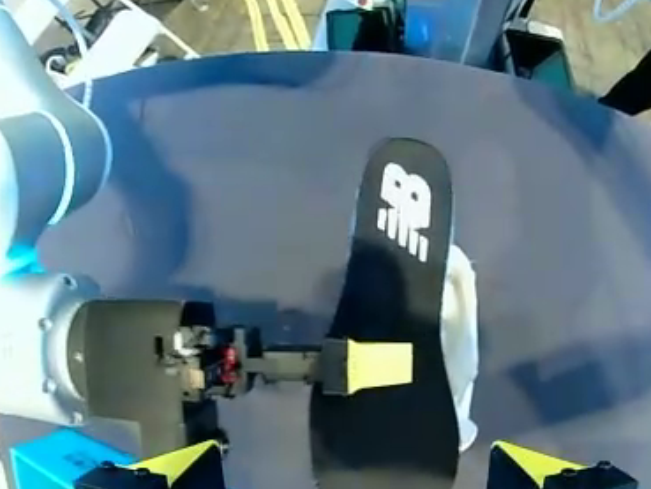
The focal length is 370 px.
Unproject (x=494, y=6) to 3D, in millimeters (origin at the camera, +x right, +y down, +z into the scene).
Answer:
(341, -537, 628)

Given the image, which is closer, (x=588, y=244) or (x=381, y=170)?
(x=381, y=170)

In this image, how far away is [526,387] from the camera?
38.7 centimetres

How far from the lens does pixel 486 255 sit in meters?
0.42

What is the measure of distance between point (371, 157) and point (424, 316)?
0.10 m

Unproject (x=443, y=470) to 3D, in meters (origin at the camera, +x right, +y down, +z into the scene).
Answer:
(0.066, 0.126, 0.175)

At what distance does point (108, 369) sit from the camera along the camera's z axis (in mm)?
162

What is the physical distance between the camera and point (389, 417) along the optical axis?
0.18 m

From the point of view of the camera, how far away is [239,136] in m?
0.51

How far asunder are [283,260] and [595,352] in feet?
1.40

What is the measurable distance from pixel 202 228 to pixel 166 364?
355 millimetres

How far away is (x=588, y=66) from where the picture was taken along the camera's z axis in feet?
3.99

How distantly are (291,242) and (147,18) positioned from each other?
1.20 metres

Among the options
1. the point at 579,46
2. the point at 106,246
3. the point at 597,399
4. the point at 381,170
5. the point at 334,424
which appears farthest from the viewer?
the point at 579,46

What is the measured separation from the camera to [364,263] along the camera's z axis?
20.7cm

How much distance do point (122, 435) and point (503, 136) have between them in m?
0.71

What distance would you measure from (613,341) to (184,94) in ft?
2.38

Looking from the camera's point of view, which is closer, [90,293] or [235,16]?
[90,293]

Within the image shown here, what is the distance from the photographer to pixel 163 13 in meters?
1.62

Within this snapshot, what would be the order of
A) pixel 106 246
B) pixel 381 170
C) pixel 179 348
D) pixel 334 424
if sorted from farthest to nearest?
pixel 106 246 → pixel 381 170 → pixel 334 424 → pixel 179 348

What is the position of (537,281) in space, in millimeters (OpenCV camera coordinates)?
(261, 38, 409)

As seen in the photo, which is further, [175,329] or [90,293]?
[90,293]

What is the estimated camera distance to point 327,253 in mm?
456
